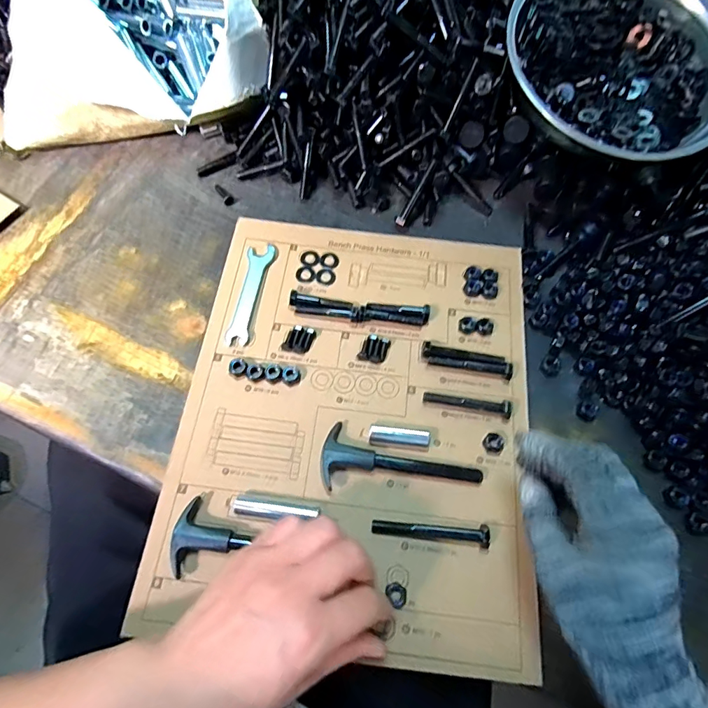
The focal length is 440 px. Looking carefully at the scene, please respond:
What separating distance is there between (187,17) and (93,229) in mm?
262

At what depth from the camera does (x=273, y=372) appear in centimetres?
39.8

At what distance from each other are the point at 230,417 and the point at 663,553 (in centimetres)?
31.8

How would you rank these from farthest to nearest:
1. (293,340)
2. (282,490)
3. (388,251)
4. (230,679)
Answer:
(388,251)
(293,340)
(282,490)
(230,679)

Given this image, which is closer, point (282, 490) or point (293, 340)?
point (282, 490)

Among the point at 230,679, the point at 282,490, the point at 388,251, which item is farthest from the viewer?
the point at 388,251

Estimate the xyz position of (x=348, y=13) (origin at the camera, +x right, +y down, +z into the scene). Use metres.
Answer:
(-0.005, -0.307, 0.399)

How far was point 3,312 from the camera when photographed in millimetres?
428

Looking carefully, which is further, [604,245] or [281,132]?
[281,132]

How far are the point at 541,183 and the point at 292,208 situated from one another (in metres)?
0.273

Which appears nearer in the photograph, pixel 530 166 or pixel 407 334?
pixel 407 334

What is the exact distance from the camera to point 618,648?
0.761 ft

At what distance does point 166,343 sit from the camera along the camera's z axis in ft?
1.374

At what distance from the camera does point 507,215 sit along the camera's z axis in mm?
494

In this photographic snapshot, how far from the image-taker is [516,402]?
39.5 centimetres

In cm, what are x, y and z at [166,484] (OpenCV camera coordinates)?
(-15.3, 10.6, 35.9)

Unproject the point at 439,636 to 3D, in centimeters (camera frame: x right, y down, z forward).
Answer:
(6.2, 20.5, 32.1)

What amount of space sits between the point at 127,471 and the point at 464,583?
11.33 inches

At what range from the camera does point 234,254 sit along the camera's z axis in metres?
0.453

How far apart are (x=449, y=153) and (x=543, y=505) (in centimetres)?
36.7

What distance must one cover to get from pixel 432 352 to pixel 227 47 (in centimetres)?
34.2

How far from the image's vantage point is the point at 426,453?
37.7cm

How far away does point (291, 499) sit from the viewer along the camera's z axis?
361 mm
